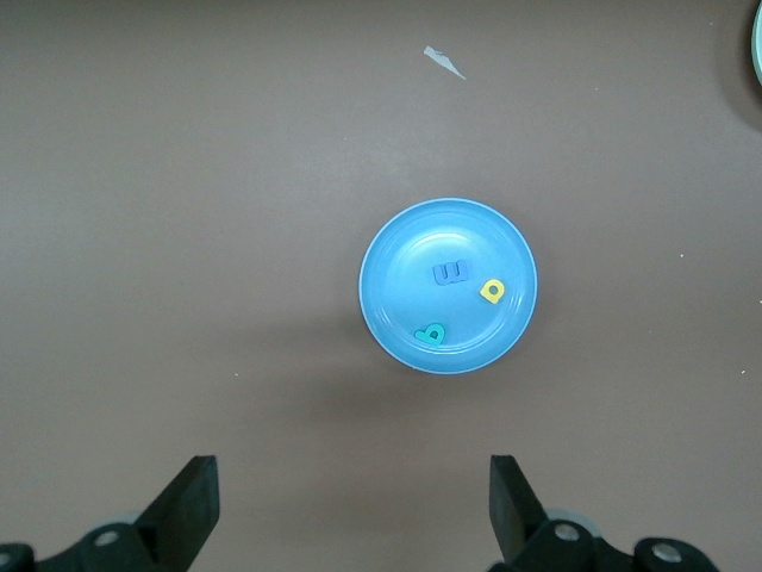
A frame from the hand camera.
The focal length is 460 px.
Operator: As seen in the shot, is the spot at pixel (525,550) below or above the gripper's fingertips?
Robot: below
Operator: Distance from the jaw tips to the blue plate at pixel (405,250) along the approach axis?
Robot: 36.8 cm
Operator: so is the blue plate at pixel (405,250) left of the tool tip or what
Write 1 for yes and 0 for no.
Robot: 0
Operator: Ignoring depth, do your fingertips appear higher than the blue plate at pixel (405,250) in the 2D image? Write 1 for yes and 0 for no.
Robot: 0
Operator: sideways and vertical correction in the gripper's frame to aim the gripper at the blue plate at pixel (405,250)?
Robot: 3.3 cm to the right and 7.6 cm up
